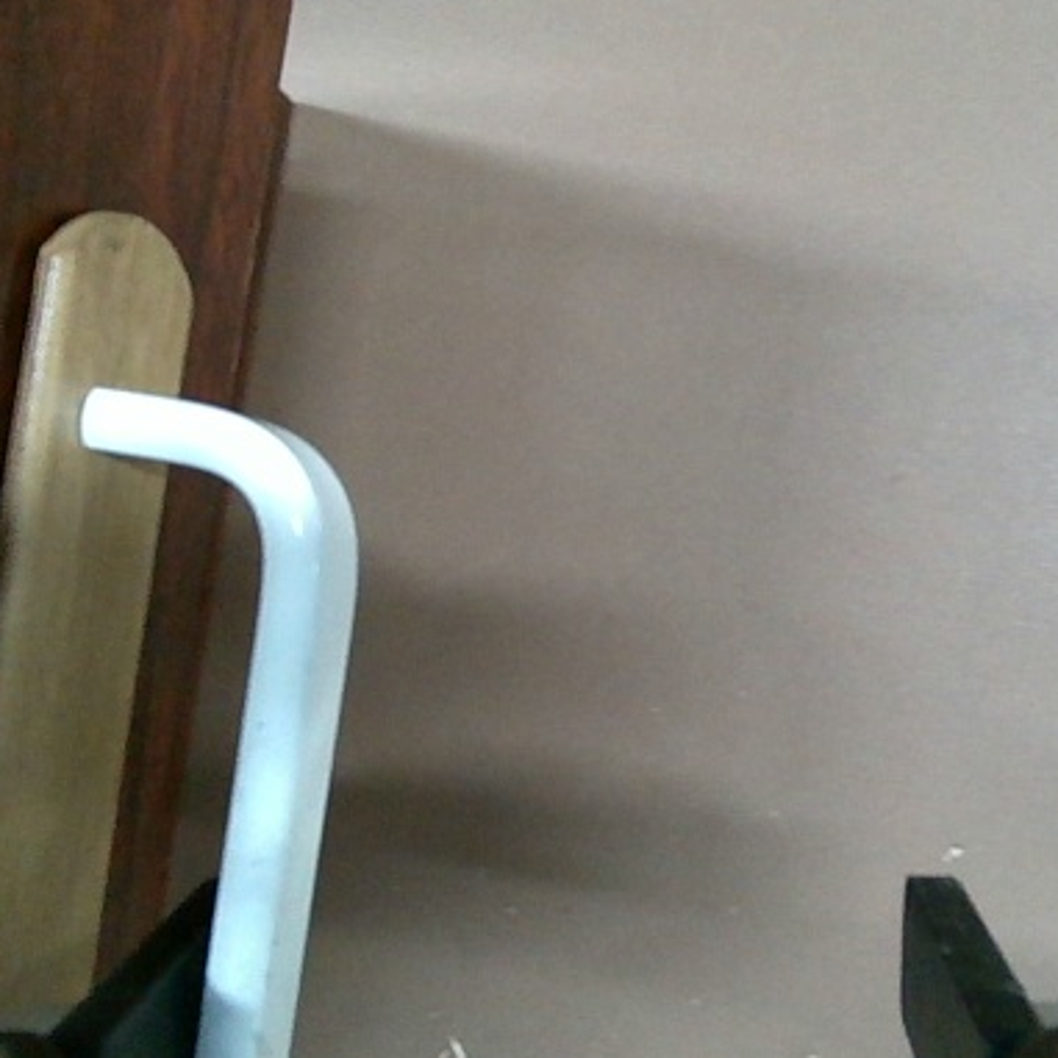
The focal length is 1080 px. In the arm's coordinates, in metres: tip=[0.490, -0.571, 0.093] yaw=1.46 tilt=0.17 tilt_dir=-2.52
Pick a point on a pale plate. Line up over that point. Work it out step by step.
Pale plate: pixel (65, 653)
Going straight down, the gripper lands at: (661, 792)
Error right in the image ≈ -0.060 m
Error up in the image ≈ 0.047 m
Image right, in the arm's axes = (cos(yaw), sin(yaw)) = (cos(1.46), sin(1.46)) = (0.111, 0.994)
Image up, in the arm's axes = (-sin(yaw), cos(yaw)) = (-0.994, 0.111)
Move = error right × image right + error up × image up = -0.060 × (0.111, 0.994) + 0.047 × (-0.994, 0.111) = (-0.053, -0.054) m
Goal = tip + move = (0.490, -0.571) + (-0.053, -0.054) = (0.437, -0.625) m
Length of the move = √((-0.053)² + (-0.054)²) = 0.076 m
Lined up to begin with (within 0.02 m)? 0.076 ≥ 0.02, so no
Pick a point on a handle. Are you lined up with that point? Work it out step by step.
Handle: pixel (287, 767)
Going straight down, the gripper lands at: (661, 792)
Error right in the image ≈ -0.025 m
Error up in the image ≈ 0.034 m
Image right, in the arm's axes = (cos(yaw), sin(yaw)) = (cos(1.46), sin(1.46)) = (0.111, 0.994)
Image up, in the arm's axes = (-sin(yaw), cos(yaw)) = (-0.994, 0.111)
Move = error right × image right + error up × image up = -0.025 × (0.111, 0.994) + 0.034 × (-0.994, 0.111) = (-0.037, -0.021) m
Goal = tip + move = (0.490, -0.571) + (-0.037, -0.021) = (0.453, -0.592) m
Length of the move = √((-0.037)² + (-0.021)²) = 0.043 m
Lined up (within 0.02 m)? 0.043 ≥ 0.02, so no
